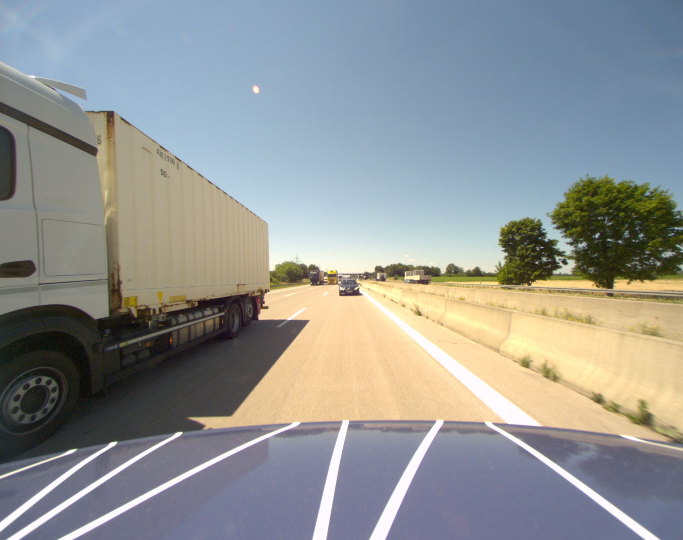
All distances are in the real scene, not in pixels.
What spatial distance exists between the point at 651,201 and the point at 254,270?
3370 cm

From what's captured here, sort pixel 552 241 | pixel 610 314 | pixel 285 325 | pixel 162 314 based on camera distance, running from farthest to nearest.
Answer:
1. pixel 552 241
2. pixel 285 325
3. pixel 610 314
4. pixel 162 314

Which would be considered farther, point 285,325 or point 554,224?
point 554,224

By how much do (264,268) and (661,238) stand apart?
3625 centimetres

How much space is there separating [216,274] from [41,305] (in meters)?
3.74

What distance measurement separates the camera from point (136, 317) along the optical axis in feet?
13.1

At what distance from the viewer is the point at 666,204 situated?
23.7 m

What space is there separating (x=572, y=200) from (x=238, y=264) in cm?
3454

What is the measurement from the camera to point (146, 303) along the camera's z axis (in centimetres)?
420

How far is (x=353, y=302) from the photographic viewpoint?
61.5ft

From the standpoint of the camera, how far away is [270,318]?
472 inches

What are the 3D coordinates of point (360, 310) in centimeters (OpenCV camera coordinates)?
(95, 206, 1392)

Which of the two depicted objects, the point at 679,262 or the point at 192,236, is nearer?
the point at 192,236

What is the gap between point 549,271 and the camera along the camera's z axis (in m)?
38.0

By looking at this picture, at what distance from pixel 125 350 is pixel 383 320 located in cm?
800

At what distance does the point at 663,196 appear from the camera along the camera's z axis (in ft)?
79.1

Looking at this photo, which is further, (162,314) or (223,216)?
(223,216)

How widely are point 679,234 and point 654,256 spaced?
13.2ft

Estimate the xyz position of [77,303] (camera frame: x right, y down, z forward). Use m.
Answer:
(-2.98, 0.38, 3.17)

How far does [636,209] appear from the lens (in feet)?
78.1

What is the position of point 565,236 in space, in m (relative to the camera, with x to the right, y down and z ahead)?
(23.58, -3.48, 29.07)

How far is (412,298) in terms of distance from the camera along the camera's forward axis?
515 inches

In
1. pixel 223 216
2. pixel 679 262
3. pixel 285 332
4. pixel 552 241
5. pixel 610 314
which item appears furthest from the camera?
pixel 552 241
